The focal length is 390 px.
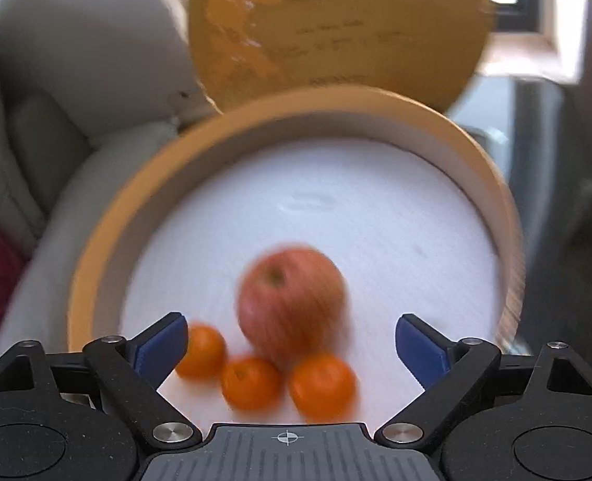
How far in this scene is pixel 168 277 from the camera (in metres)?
0.38

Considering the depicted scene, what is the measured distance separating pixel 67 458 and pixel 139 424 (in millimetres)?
16

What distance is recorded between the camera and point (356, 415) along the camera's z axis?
0.25m

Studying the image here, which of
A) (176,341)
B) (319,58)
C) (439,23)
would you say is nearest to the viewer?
(176,341)

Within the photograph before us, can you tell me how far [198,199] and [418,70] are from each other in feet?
0.90

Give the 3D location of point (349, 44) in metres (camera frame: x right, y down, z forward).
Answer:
(0.057, -0.209, 0.377)

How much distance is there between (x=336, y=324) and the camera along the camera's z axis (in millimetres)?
269

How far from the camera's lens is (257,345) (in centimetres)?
27.1

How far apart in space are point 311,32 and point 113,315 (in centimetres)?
36.6

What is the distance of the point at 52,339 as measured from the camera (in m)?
0.40

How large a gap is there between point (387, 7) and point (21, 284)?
60.1 centimetres

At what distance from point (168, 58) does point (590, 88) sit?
0.59 meters

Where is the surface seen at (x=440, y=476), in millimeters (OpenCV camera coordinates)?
(22, 36, 49)

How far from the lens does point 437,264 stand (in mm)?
293

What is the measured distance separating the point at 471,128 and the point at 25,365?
1.502ft

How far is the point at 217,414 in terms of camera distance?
0.28 m

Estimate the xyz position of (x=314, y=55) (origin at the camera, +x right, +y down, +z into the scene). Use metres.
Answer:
(0.020, -0.202, 0.393)

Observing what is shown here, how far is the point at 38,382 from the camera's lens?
0.218 ft

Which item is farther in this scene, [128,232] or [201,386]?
[128,232]

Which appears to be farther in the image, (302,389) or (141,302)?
(141,302)

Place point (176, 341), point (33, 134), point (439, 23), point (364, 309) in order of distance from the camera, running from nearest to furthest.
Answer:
1. point (176, 341)
2. point (364, 309)
3. point (439, 23)
4. point (33, 134)

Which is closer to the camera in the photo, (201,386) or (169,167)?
(201,386)

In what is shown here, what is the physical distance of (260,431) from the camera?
6.0cm
